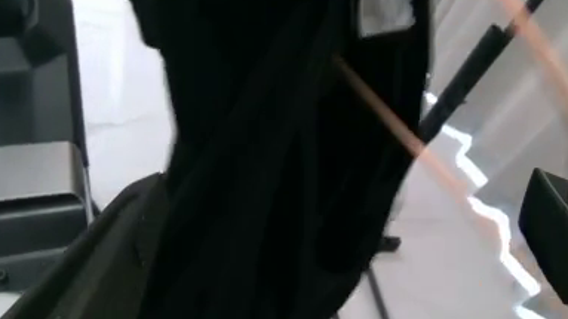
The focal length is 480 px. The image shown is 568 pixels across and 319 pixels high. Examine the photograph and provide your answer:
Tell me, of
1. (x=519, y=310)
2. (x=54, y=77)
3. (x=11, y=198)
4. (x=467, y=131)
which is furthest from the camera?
(x=467, y=131)

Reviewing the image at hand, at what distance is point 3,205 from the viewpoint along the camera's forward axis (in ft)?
1.132

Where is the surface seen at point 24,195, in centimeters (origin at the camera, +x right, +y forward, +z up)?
(-18.4, 34.8, -2.6)

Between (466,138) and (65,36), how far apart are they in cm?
155.1

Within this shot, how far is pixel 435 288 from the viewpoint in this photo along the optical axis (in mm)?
1330

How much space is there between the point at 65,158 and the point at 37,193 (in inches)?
1.44

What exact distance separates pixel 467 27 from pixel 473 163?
50.9 centimetres

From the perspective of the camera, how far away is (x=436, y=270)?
1372 mm

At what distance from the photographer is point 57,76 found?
428mm

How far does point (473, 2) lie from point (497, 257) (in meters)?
0.925

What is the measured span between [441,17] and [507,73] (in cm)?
47.6

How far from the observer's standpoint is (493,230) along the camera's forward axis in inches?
60.45

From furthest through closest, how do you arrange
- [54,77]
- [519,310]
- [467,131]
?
[467,131], [519,310], [54,77]

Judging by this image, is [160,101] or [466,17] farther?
[466,17]

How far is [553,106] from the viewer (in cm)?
135.3

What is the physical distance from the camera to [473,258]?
4.724 feet

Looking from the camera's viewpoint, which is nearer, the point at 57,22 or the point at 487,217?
the point at 57,22

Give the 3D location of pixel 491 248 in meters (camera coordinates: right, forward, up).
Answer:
(0.664, 1.481, -0.283)

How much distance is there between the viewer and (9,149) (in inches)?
14.55

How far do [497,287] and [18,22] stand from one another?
1394 mm

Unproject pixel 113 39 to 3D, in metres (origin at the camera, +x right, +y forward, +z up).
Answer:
(-0.539, 1.583, 0.380)

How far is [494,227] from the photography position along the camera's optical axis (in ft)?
5.071

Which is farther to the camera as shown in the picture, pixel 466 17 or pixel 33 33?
pixel 466 17
